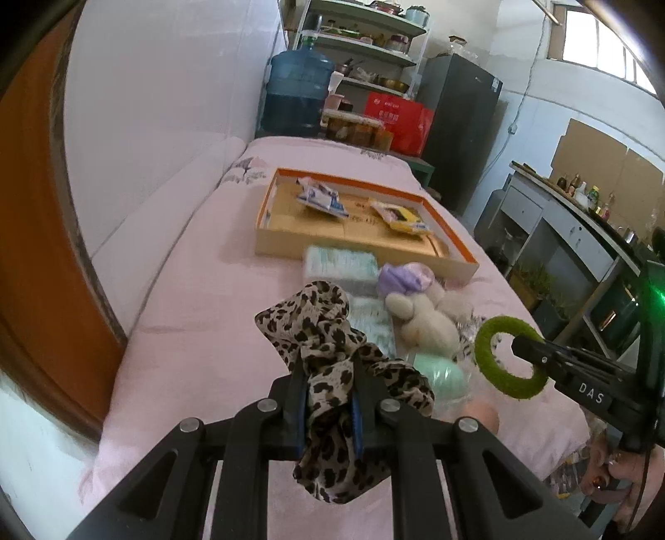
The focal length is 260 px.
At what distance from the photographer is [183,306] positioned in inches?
7.96

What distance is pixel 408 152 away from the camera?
1089 millimetres

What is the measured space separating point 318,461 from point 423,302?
0.511 feet

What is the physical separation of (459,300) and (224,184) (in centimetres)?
42.6

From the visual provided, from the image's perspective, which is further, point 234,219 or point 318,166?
point 318,166

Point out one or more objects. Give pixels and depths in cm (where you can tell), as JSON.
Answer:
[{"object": "green ring", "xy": [509, 355]}, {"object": "leopard-print scrunchie", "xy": [316, 328], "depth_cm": 11.0}, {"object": "red bag", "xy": [395, 121], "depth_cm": 99.2}, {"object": "peach sponge", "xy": [478, 413]}, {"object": "blue water jug", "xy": [299, 94]}]

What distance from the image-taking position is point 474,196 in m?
2.085

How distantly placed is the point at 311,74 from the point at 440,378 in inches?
43.21

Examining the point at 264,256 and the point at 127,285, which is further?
the point at 264,256

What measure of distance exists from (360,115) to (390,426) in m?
1.167

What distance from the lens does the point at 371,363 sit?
0.109m

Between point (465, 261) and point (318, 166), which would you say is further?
point (318, 166)

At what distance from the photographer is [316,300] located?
12.4 cm

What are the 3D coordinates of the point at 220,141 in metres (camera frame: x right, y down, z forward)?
(-0.217, -0.293, 0.411)

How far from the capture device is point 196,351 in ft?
0.571

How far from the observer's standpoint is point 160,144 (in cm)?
19.5

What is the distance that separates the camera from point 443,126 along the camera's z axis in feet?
5.335

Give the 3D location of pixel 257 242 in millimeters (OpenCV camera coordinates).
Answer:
(-78, -51, 264)
